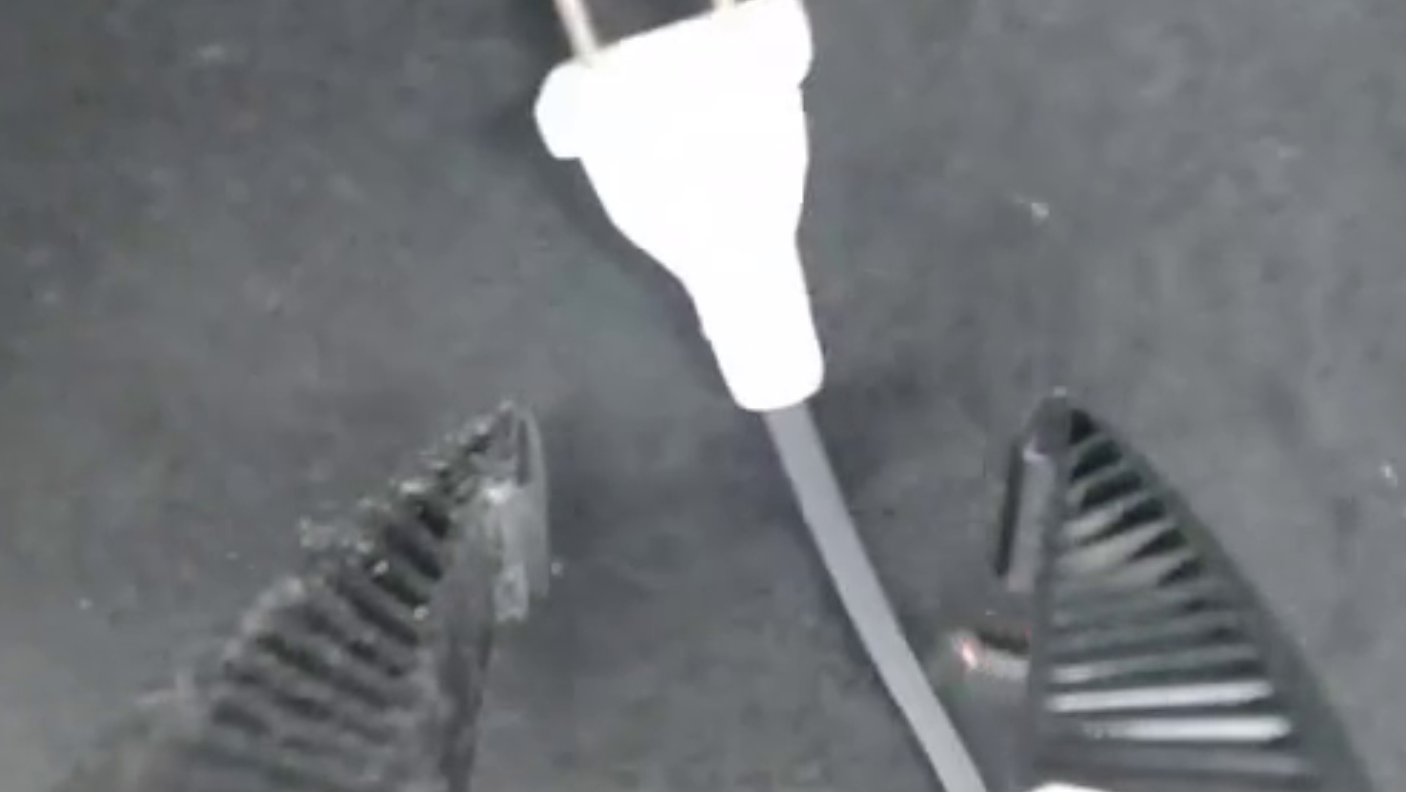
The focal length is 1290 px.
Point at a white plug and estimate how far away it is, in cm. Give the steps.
Pixel: (681, 121)
Endpoints: (551, 147), (805, 138)
Size in pixels = √((805 - 551)² + (147 - 138)²) = 254 px
Physical size ≈ 2.3 cm
Depth = focal length × physical size / size in pixels = 1290 × 2.3 / 254 = 11.7 cm
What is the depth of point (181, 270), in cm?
13.0
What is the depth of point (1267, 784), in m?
0.085
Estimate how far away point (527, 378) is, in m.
0.137
